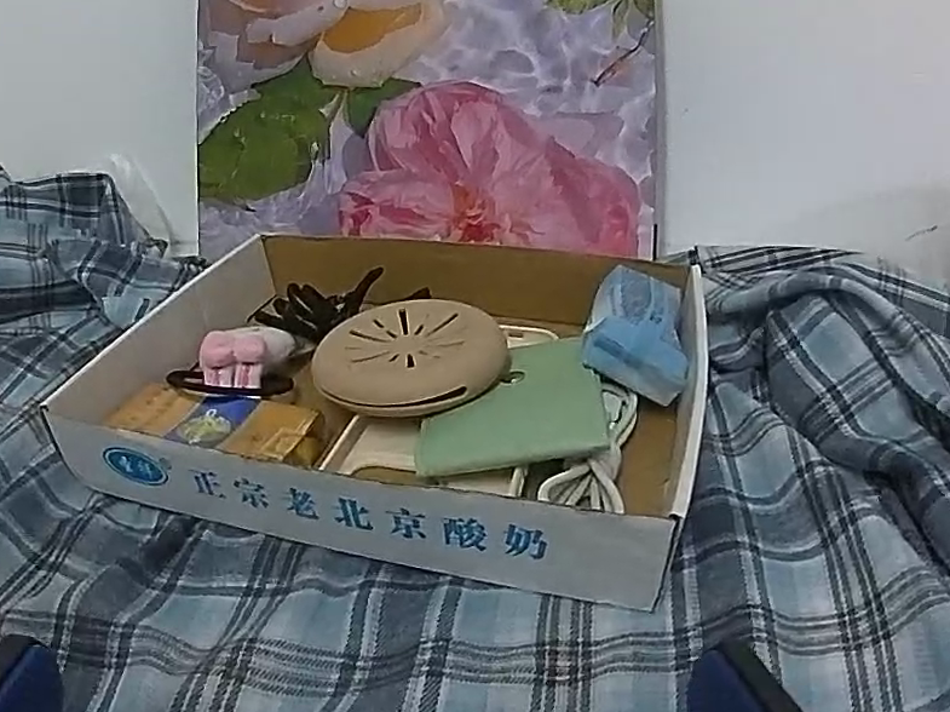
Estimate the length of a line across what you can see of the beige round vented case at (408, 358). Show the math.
Physical span ≈ 8.1 cm
Edges: (312, 381), (504, 337)
Apparent span = √((504 − 312)² + (381 − 337)²) = 197 px
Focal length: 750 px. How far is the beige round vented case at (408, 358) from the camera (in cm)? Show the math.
Depth = focal length × physical span / apparent span = 750 × 8.1 / 197 = 30.8 cm
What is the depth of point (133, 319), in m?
0.405
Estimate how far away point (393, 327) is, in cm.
32.7
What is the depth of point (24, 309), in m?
0.467
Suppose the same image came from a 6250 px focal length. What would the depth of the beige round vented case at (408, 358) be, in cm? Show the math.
Depth = focal length × physical span / apparent span = 6250 × 8.1 / 197 = 257.0 cm
